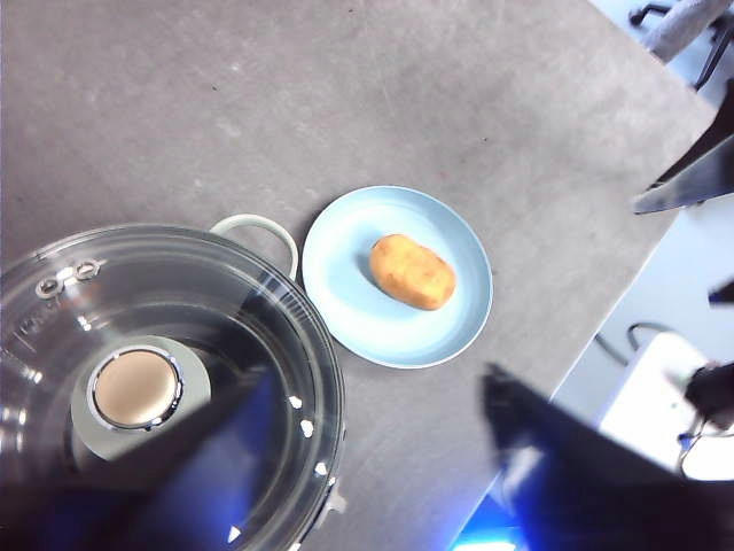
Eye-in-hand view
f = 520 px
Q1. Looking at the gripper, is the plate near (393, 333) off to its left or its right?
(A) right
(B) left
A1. (A)

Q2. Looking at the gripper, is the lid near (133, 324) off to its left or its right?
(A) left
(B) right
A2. (A)

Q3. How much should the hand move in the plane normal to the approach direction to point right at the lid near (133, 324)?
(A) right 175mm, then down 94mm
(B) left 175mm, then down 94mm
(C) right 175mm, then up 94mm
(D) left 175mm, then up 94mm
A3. (B)

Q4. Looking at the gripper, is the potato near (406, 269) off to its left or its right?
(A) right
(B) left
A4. (A)

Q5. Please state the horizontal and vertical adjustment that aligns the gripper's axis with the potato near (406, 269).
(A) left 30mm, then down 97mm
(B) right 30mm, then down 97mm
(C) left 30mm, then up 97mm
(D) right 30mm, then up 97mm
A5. (B)

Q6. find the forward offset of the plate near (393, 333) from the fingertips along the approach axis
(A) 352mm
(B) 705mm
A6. (A)

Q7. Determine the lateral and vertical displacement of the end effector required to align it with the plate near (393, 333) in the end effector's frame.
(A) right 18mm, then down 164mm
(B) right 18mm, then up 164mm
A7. (A)

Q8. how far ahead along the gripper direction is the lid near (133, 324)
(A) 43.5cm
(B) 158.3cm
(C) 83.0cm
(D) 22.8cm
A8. (D)

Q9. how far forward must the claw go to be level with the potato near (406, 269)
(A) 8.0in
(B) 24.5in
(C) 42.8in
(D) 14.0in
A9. (D)

